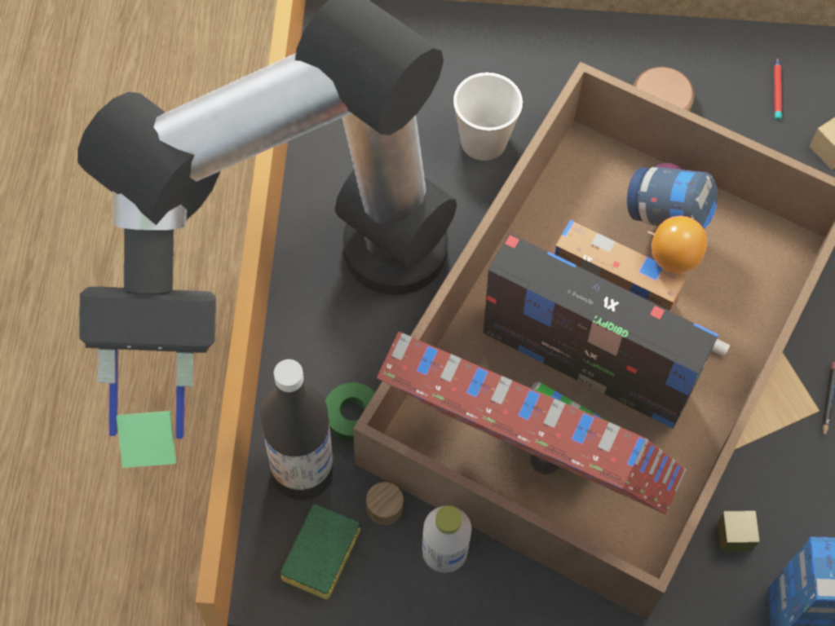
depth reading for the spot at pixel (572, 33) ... 2.1 metres
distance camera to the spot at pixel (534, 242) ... 2.0 metres
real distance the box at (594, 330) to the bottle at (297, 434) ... 0.4 metres
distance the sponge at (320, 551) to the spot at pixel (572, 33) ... 0.9 metres
